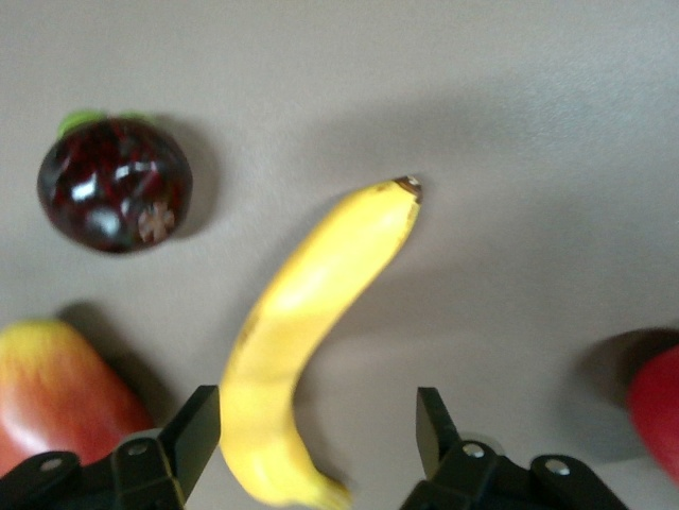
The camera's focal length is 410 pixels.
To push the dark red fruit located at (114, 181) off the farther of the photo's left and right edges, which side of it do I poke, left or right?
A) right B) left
B)
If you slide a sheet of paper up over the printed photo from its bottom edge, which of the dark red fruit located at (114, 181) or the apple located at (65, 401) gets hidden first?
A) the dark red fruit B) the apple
B)
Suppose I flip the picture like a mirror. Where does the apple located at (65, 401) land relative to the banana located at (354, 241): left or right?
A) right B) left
A)
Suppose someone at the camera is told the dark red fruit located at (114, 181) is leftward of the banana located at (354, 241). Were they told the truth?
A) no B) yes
B)
